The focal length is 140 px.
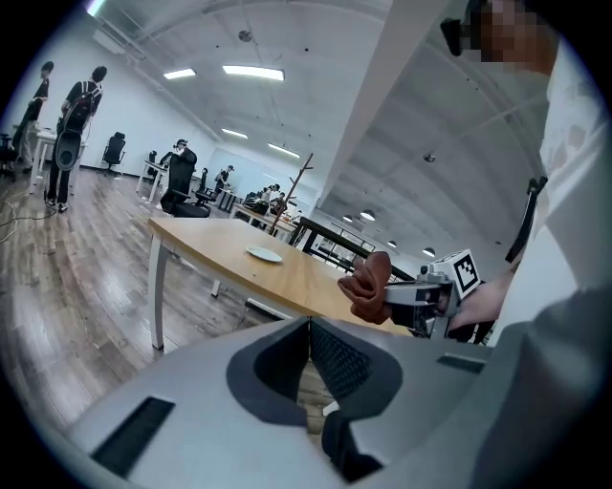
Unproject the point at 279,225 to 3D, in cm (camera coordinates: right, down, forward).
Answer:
(-39.4, -27.7, 211.0)

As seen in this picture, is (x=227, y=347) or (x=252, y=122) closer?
(x=227, y=347)

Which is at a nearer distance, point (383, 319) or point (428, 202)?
point (383, 319)

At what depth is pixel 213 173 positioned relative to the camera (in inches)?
205.52

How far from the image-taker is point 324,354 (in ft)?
0.270

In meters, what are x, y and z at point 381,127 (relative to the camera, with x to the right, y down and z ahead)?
(1.700, -2.668, 2.527)

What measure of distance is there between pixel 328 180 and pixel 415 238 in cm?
556.2

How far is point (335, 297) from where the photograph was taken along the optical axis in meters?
0.581

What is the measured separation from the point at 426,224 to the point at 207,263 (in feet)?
23.133

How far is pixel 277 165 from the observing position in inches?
207.74

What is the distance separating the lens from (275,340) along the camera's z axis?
7.2cm

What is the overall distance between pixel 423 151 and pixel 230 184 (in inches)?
256.16

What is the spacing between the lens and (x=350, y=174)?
4781 mm

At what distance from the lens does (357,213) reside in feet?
20.358

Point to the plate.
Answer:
(265, 254)

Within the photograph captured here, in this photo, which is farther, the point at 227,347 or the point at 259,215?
the point at 259,215

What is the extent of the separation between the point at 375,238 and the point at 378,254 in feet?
21.537

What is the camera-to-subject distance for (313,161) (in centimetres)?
534.4
